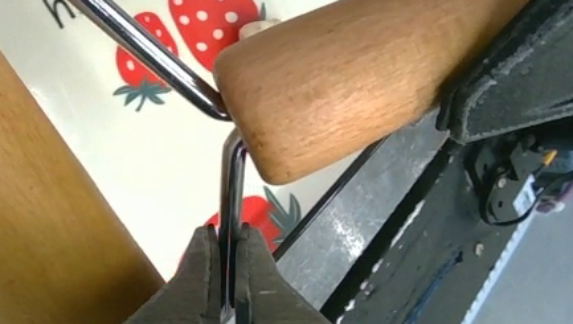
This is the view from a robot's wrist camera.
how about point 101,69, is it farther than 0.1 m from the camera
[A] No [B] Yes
[B]
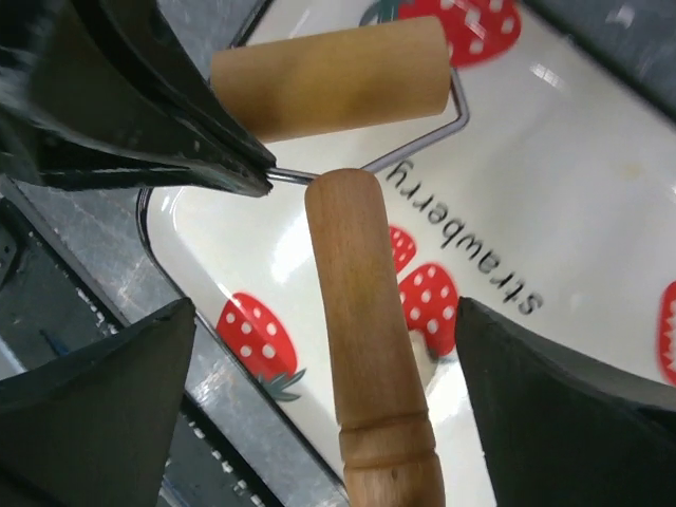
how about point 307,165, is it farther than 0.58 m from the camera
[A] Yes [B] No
[B]
